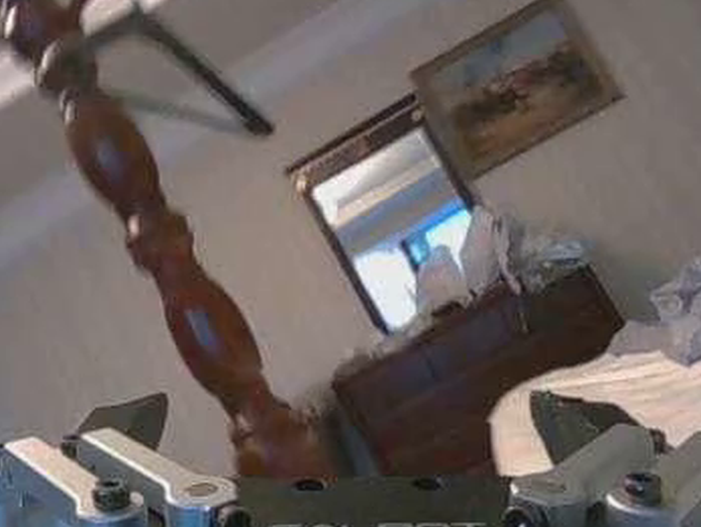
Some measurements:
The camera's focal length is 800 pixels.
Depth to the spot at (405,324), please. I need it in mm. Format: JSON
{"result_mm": 3788}
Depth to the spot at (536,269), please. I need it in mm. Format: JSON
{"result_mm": 3260}
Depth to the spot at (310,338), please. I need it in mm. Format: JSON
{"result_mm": 3911}
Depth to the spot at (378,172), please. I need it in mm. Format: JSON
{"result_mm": 3868}
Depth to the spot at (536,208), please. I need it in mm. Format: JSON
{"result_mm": 3790}
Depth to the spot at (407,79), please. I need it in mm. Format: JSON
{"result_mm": 3921}
